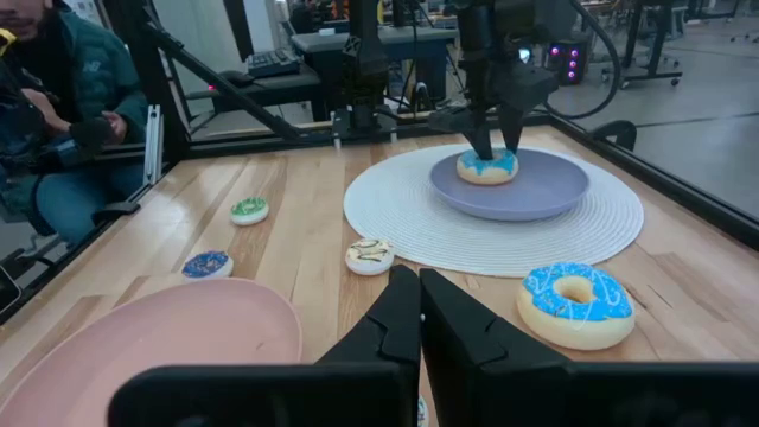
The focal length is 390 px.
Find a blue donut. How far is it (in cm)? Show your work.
Position in the image: (610, 306)
Edges: (530, 292), (625, 292)
Apparent size = 625 − 530 = 95 px
True size ≈ 7.0 cm
Distance from the camera = focal length × true size / apparent size = 390 × 7.0 / 95 = 28.7 cm
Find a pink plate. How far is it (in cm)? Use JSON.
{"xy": [219, 320], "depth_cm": 33.2}
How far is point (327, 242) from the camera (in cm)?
44.5
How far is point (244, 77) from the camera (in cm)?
103.3
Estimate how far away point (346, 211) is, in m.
0.501
